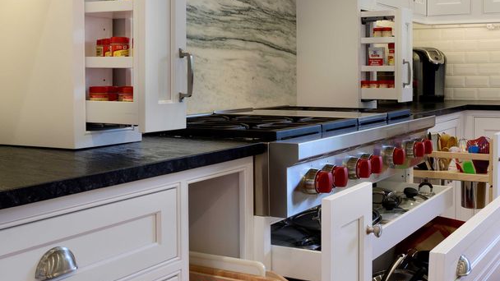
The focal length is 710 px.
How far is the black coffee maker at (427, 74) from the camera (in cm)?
415.6
